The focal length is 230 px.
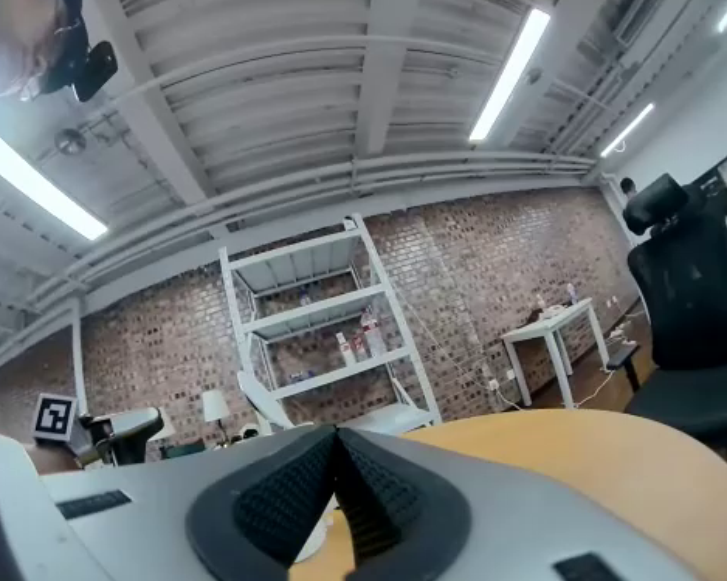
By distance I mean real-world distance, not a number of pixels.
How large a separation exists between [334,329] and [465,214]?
1921mm

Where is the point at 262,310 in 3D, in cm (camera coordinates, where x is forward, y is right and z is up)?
(186.5, -85.0, -16.4)

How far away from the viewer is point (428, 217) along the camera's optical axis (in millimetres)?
2421

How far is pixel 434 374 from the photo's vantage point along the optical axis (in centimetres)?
189.0

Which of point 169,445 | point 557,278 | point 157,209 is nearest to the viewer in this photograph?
point 169,445

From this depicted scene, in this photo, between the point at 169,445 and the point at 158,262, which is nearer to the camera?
the point at 169,445

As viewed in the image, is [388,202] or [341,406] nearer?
[341,406]

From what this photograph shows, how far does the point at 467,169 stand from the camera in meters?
2.316

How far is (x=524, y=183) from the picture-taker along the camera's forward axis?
2883 millimetres

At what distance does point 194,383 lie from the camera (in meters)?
1.575

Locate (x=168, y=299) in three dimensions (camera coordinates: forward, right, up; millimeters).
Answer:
(1761, -1805, -57)

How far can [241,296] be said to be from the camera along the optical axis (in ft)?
6.168

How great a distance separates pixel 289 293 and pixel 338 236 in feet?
2.453

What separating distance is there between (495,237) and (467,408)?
181.7 cm

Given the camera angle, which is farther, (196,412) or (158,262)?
(158,262)

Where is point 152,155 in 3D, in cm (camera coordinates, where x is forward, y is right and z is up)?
(103.5, -128.5, 88.3)

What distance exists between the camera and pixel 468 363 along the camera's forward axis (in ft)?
6.422

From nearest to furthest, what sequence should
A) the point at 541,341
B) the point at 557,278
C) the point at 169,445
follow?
1. the point at 169,445
2. the point at 541,341
3. the point at 557,278

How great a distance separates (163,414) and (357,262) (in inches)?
72.66

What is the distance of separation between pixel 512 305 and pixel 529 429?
2077mm

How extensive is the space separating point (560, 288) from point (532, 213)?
104.9 cm

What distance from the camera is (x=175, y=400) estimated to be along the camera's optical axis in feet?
4.898

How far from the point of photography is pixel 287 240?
212.8 centimetres
